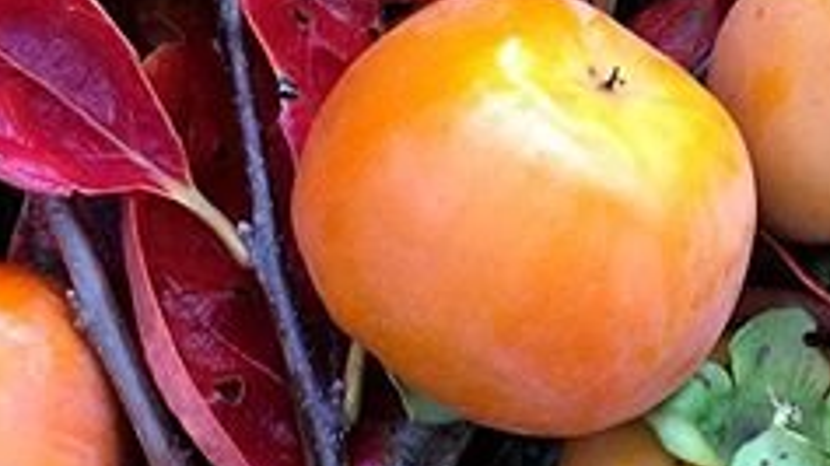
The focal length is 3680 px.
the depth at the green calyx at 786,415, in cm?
About 58.5 centimeters.
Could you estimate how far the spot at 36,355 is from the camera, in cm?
About 58.3 centimeters.
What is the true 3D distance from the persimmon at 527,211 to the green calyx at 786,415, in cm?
About 6.5 centimeters.
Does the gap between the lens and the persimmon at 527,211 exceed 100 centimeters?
No.
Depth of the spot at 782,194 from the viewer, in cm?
About 59.0 centimeters.
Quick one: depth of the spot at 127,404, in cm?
About 59.2 centimeters.
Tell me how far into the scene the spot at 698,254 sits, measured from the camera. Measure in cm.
About 55.4 centimeters.
